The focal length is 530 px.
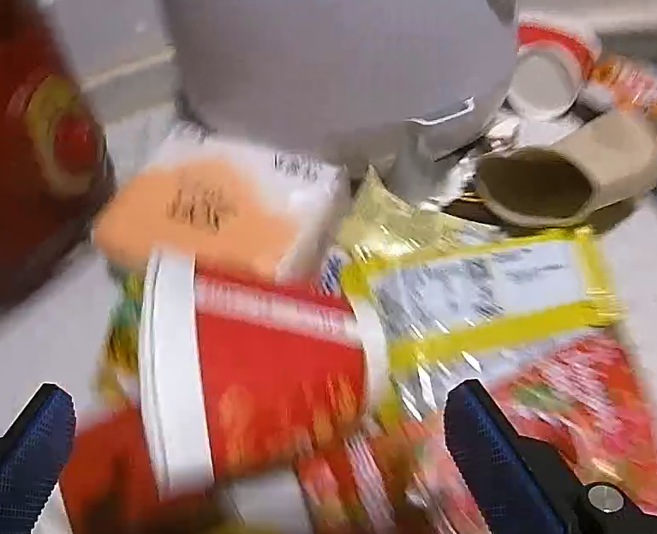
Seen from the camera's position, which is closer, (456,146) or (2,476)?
(2,476)

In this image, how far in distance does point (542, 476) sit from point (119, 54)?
17.45 inches

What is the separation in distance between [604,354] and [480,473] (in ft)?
0.42

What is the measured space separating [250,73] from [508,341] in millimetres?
174

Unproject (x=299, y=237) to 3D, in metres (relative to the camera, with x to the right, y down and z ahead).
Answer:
(-0.014, -0.014, 0.250)

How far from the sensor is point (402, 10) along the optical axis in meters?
0.21

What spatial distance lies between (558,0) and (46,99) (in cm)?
46.9

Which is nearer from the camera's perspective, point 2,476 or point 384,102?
point 2,476

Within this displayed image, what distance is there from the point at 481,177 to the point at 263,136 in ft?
0.41

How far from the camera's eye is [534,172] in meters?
0.26

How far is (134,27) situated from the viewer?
0.39 metres

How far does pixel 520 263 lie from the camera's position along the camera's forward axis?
228mm

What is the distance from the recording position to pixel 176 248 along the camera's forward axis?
0.827 ft

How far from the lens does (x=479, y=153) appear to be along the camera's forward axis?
1.024ft

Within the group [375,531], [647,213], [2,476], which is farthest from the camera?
[647,213]

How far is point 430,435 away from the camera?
0.614ft

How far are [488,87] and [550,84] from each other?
0.333 feet

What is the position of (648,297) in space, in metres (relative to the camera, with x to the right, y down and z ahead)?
(0.169, 0.016, 0.240)

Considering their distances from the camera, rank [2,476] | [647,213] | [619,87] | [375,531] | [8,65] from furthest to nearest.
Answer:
[619,87]
[647,213]
[8,65]
[375,531]
[2,476]

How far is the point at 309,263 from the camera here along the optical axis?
25.4cm

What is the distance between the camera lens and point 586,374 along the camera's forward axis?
19.1 cm

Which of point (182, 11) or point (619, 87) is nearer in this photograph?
point (182, 11)

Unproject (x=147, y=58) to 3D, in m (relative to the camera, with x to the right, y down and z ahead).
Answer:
(-0.153, -0.181, 0.411)
